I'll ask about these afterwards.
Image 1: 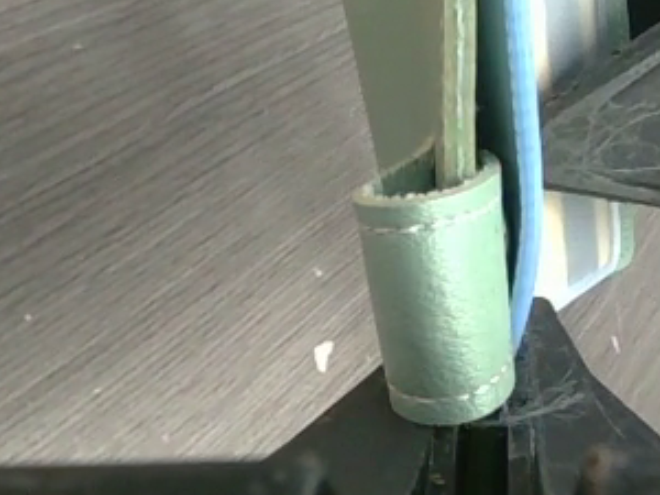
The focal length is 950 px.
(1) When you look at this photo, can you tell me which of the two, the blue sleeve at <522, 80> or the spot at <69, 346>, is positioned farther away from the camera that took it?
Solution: Probably the spot at <69, 346>.
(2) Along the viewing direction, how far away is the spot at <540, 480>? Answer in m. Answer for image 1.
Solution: The spot at <540, 480> sits about 0.074 metres away.
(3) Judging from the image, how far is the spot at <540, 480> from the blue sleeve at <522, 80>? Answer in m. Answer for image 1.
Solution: I'd say 0.042 metres.
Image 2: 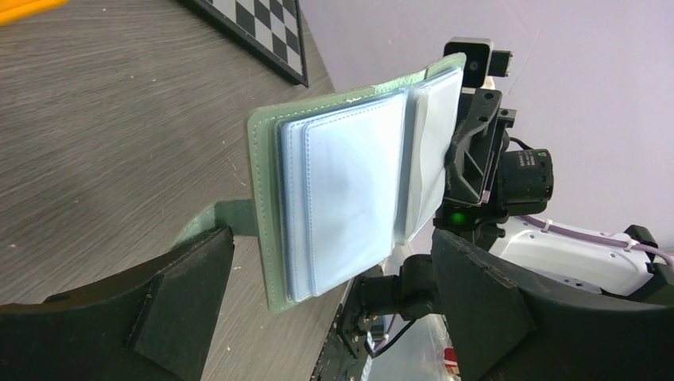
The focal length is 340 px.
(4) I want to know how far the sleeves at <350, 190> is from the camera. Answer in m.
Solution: Depth: 0.148 metres.
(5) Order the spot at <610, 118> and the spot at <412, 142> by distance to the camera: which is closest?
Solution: The spot at <412, 142>, by the look of it.
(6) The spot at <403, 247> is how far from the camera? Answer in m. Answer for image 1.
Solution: Estimated at 0.089 metres.
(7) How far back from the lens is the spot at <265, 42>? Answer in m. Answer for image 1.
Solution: Close to 0.329 metres.
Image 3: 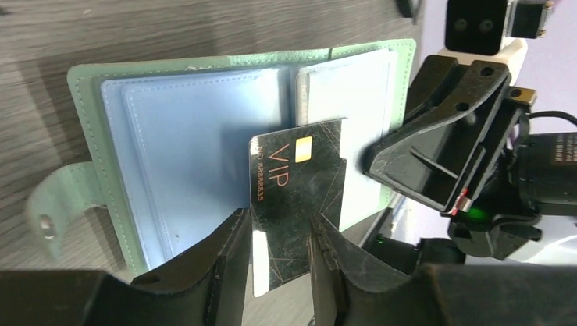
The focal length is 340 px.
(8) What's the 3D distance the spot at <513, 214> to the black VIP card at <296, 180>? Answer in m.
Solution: ~0.245 metres
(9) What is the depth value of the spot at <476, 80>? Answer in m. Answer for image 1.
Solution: The camera is 0.098 metres from the spot at <476, 80>.
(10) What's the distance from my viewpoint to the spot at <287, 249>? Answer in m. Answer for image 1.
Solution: The depth is 0.316 metres.
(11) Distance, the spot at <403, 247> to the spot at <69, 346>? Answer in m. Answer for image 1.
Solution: My estimate is 0.188 metres.
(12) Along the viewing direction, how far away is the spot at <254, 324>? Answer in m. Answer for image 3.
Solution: Its depth is about 0.286 metres.
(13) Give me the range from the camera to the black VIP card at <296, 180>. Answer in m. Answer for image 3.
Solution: The camera is 0.149 metres from the black VIP card at <296, 180>.
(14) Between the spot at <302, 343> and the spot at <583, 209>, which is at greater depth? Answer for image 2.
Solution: The spot at <583, 209> sits farther back.
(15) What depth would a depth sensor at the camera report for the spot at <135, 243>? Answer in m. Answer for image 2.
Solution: Somewhere near 0.267 metres.
